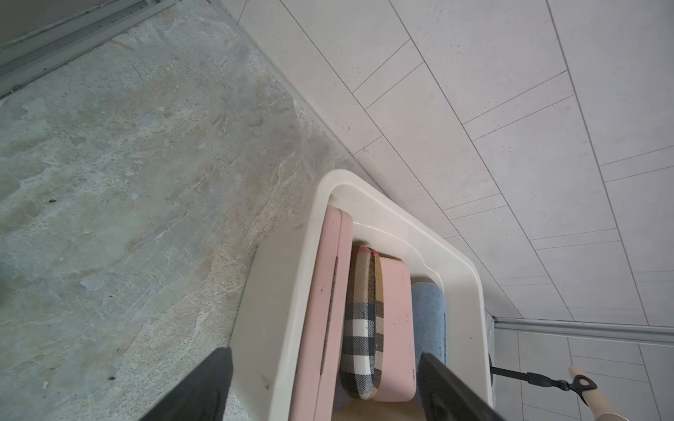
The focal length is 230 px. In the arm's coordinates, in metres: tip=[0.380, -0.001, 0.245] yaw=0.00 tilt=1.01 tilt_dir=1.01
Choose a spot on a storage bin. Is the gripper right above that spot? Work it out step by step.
Storage bin: at (441, 269)
Going straight down, the gripper lands at: (193, 325)
Error right in the image ≈ 0.287 m
Error up in the image ≈ 0.064 m
Image right, in the arm's axes = (cos(yaw), sin(yaw)) = (cos(0.00), sin(0.00)) = (1.000, 0.000)
Image up, in the arm's axes = (-sin(yaw), cos(yaw)) = (0.000, 1.000)
Move = error right × image right + error up × image up = 0.287 × (1.000, 0.000) + 0.064 × (0.000, 1.000) = (0.287, 0.064) m
Target = tip + move = (0.380, -0.001) + (0.287, 0.064) = (0.667, 0.063) m
Distance to move = √(0.287² + 0.064²) = 0.294 m
Lined up (within 0.02 m)? 0.294 ≥ 0.02, so no
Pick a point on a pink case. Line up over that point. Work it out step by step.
Pink case: at (396, 388)
Going straight down, the gripper lands at: (193, 325)
Error right in the image ≈ 0.177 m
Error up in the image ≈ -0.061 m
Image right, in the arm's axes = (cos(yaw), sin(yaw)) = (cos(0.00), sin(0.00)) = (1.000, 0.000)
Image up, in the arm's axes = (-sin(yaw), cos(yaw)) = (0.000, 1.000)
Move = error right × image right + error up × image up = 0.177 × (1.000, 0.000) + (-0.061) × (0.000, 1.000) = (0.177, -0.061) m
Target = tip + move = (0.380, -0.001) + (0.177, -0.061) = (0.557, -0.062) m
Distance to move = √(0.177² + (-0.061)²) = 0.187 m
Lined up to begin with (within 0.02 m)? 0.187 ≥ 0.02, so no
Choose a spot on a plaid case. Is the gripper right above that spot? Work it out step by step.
Plaid case: at (361, 361)
Going straight down, the gripper lands at: (193, 325)
Error right in the image ≈ 0.132 m
Error up in the image ≈ -0.033 m
Image right, in the arm's axes = (cos(yaw), sin(yaw)) = (cos(0.00), sin(0.00)) = (1.000, 0.000)
Image up, in the arm's axes = (-sin(yaw), cos(yaw)) = (0.000, 1.000)
Move = error right × image right + error up × image up = 0.132 × (1.000, 0.000) + (-0.033) × (0.000, 1.000) = (0.132, -0.033) m
Target = tip + move = (0.380, -0.001) + (0.132, -0.033) = (0.512, -0.034) m
Distance to move = √(0.132² + (-0.033)²) = 0.136 m
Lined up (within 0.02 m)? 0.136 ≥ 0.02, so no
